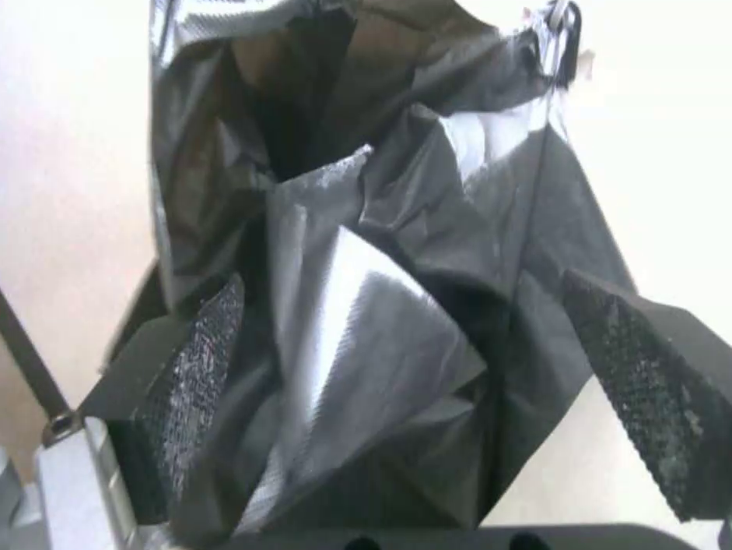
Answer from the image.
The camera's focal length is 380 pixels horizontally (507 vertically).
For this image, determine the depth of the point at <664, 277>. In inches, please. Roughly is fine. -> Roughly 11 inches
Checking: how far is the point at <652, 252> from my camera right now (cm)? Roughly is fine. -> Roughly 28 centimetres
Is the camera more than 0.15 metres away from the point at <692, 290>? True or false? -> True
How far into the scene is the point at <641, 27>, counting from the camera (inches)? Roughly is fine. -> Roughly 11 inches
